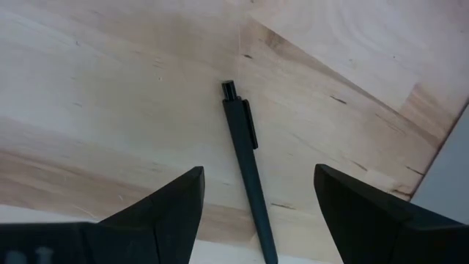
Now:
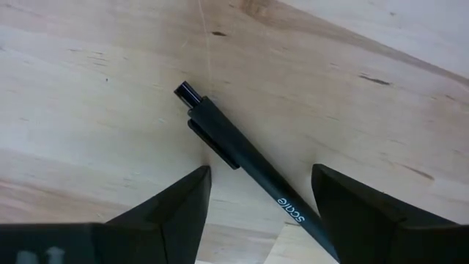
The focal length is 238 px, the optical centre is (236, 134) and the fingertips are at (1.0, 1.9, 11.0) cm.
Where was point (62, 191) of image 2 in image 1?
[93, 173]
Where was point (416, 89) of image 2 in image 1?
[360, 108]
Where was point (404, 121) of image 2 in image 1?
[353, 129]
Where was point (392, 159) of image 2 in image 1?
[344, 155]
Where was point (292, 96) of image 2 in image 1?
[288, 104]
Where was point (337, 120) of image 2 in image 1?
[313, 124]
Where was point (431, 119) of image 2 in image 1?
[367, 129]
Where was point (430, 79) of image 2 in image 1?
[368, 103]
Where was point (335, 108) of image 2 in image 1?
[313, 115]
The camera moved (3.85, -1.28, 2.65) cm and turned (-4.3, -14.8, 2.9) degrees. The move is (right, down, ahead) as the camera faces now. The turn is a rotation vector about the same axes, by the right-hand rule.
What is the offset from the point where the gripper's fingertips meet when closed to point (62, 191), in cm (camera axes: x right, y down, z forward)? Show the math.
Match in image 1: (93, 173)
Lens distortion: small
With the camera's turn undone = (93, 173) rotated by (4.3, 14.8, -2.9) degrees = (169, 157)
Parallax in x = 169 - 62 = 107 px
Pixels from centre = 169 - 236 = -67 px
Depth = (focal length * move right - pixels from centre * move ahead) / parallax = (238 * 3.85 - (-67) * 2.65) / 107 = (916.3 - (-177.55)) / 107 = 1093.85 / 107 = 10.2 cm
Right of the camera ~ -7.6 cm
Down from the camera ~ 2.5 cm
From the fingertips = (right, down, depth) - fingertips = (-7.6, 2.5, 10.2) - (1.0, 1.9, 11.0) = (-8.6, 0.6, -0.8) cm
Between the fingers? no
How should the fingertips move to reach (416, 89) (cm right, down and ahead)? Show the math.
Match in image 1: (360, 108)
Lens distortion: small
With the camera's turn undone = (360, 108) rotated by (4.3, 14.8, -2.9) degrees = (453, 73)
Parallax in x = 453 - 416 = 37 px
Pixels from centre = 453 - 236 = 217 px
Depth = (focal length * move right - pixels from centre * move ahead) / parallax = (238 * 3.85 - 217 * 2.65) / 37 = (916.3 - 575.05) / 37 = 341.25 / 37 = 9.2 cm
Right of the camera = (x - centre x) * depth / focal length = (416 - 236) * 9.2 / 238 = 7.0 cm
Down from the camera = (y - centre y) * depth / focal length = (89 - 134) * 9.2 / 238 = -1.7 cm
From the fingertips = (right, down, depth) - fingertips = (7.0, -1.7, 9.2) - (1.0, 1.9, 11.0) = (6.0, -3.6, -1.8) cm
Between the fingers? no
